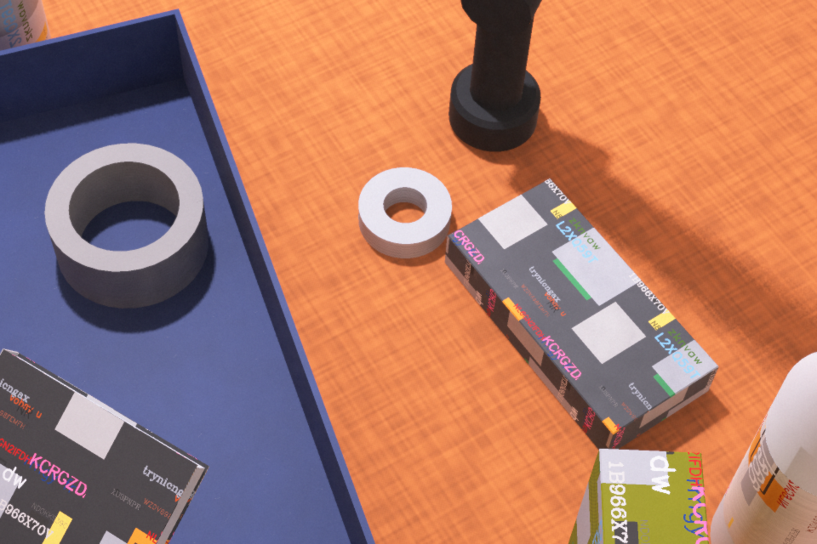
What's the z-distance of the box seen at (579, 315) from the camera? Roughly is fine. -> The depth of the box seen at (579, 315) is 1.00 metres.
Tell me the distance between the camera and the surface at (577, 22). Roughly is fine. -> From the viewpoint of this photo, the surface at (577, 22) is 1.19 metres away.
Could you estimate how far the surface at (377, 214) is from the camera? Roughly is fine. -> The picture puts the surface at (377, 214) at a depth of 1.06 metres.
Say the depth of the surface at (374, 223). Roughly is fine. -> Relative to the camera, the surface at (374, 223) sits at a depth of 1.05 metres.
